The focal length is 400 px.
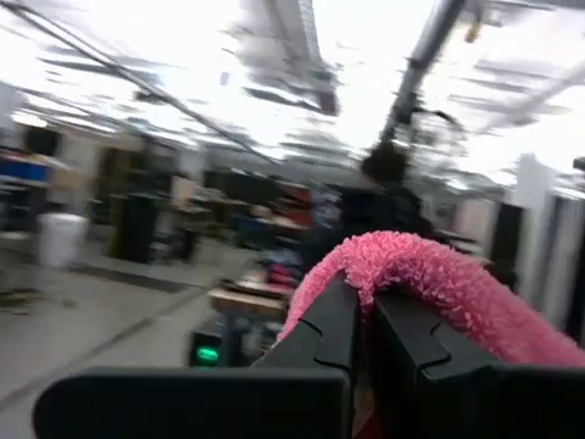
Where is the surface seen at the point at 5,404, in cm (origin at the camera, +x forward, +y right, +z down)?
(226.3, -155.7, 100.7)

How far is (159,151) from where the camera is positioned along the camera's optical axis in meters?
5.836

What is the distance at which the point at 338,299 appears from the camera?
0.085 metres

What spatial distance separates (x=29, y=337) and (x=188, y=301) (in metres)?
1.594

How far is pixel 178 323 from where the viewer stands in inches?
148.48

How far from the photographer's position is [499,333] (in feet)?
0.284

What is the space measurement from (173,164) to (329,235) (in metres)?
5.824

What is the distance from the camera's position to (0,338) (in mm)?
3012

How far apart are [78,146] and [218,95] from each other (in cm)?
199.8

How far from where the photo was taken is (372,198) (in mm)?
400

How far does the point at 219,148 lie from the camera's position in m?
5.947

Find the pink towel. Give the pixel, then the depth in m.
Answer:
[352,264], 0.096 m

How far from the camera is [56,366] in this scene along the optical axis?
2723mm

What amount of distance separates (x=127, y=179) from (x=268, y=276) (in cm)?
416.3

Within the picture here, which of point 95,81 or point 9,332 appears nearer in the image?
point 9,332

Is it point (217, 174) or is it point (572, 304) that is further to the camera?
point (217, 174)

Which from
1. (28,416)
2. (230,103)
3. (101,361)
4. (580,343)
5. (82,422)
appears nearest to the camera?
(82,422)

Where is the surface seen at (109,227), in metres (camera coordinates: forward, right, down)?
(5.720, -2.542, 0.112)
